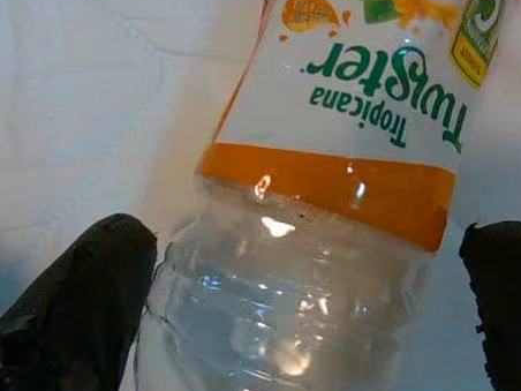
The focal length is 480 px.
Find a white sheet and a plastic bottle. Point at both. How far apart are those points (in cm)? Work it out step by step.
White sheet: at (77, 53), depth ≈ 14.0 cm
Plastic bottle: at (272, 351), depth ≈ 9.1 cm
Difference across the image ≈ 9.2 cm
Depth difference = 14.0 − 9.1 = 4.9 cm
Total distance = √(difference across the image² + depth difference²) = √(9.2² + 4.9²) = 10.4 cm
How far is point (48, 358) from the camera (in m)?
0.062
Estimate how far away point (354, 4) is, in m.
0.092
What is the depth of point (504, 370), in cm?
8.6
